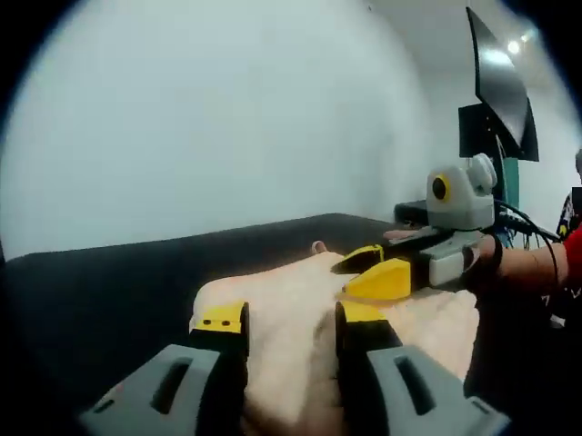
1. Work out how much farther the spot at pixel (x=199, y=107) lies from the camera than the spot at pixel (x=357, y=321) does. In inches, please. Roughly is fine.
10 inches
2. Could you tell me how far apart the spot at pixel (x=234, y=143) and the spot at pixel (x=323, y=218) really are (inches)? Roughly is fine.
14 inches
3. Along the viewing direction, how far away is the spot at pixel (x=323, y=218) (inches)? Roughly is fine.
25 inches
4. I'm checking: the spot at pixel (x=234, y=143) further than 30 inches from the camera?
No
